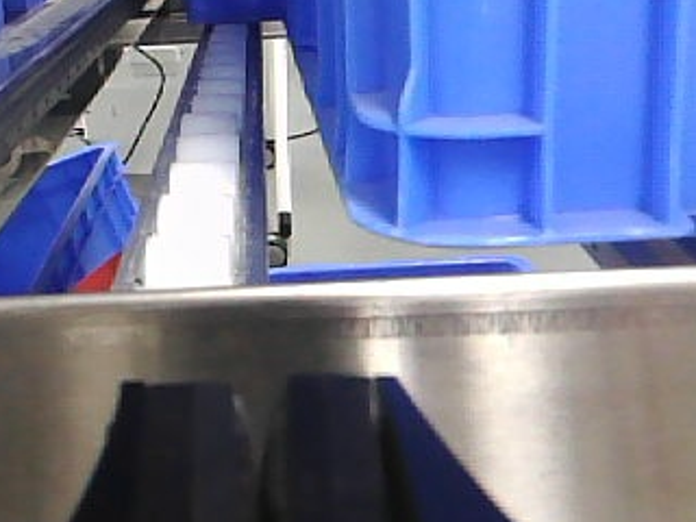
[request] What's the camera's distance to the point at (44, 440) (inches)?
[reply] 7.6 in
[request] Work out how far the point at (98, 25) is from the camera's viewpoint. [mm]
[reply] 578 mm
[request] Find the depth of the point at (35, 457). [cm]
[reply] 19.4 cm
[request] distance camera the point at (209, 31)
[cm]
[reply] 63.8 cm
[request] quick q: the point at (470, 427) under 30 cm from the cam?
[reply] yes
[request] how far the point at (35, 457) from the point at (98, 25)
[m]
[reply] 0.426 m
